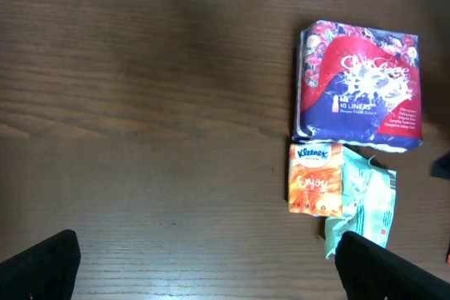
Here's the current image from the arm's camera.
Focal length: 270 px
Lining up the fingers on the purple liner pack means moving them 15 centimetres to the right and 1 centimetre up.
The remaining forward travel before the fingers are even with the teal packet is 17 centimetres.
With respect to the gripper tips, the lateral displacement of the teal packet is 17 centimetres to the right.
